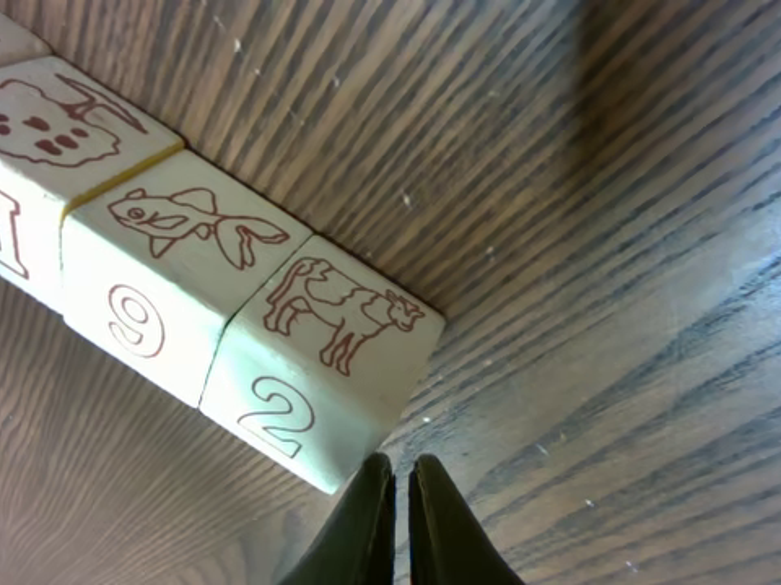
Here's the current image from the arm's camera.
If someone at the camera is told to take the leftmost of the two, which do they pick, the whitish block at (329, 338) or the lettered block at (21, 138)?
the lettered block

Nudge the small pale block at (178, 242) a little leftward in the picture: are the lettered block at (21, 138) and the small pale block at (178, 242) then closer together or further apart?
closer together

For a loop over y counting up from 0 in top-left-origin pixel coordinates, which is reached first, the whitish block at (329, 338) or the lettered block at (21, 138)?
the lettered block

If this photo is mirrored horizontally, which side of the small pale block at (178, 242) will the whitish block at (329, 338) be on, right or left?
left

